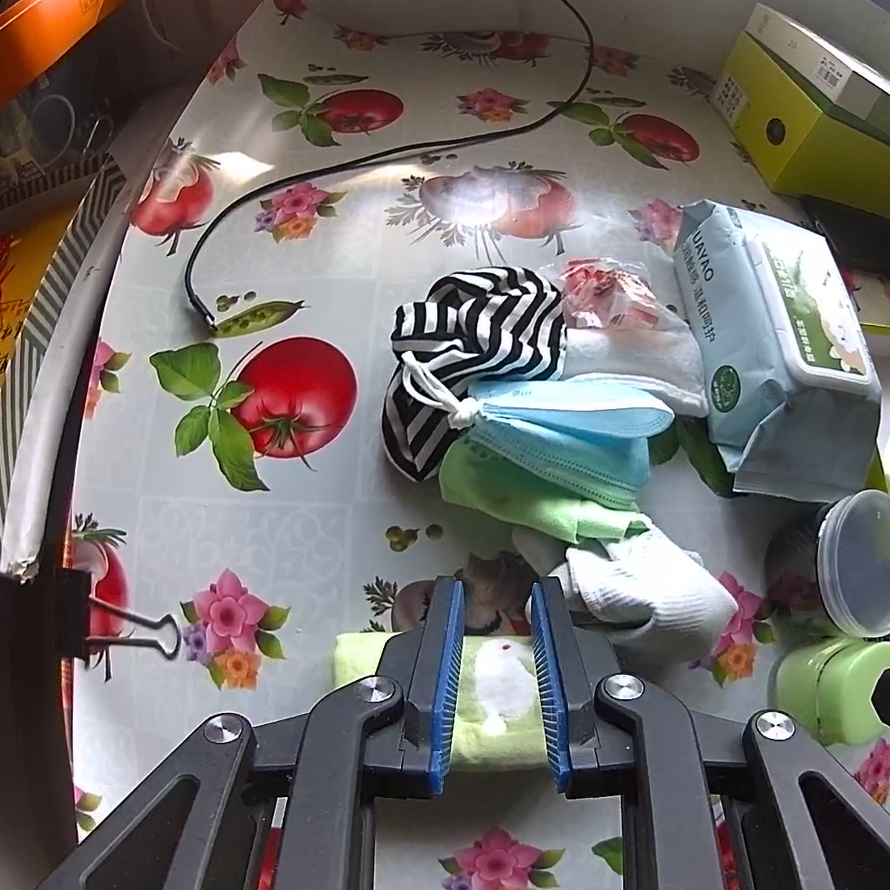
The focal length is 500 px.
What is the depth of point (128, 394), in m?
0.23
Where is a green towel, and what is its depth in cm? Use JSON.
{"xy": [475, 476], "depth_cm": 20.9}
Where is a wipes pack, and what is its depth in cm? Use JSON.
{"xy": [794, 393], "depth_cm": 19.7}
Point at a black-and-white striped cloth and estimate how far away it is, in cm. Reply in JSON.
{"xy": [484, 323], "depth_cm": 20.4}
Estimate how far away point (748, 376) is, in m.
0.21
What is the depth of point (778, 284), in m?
0.21
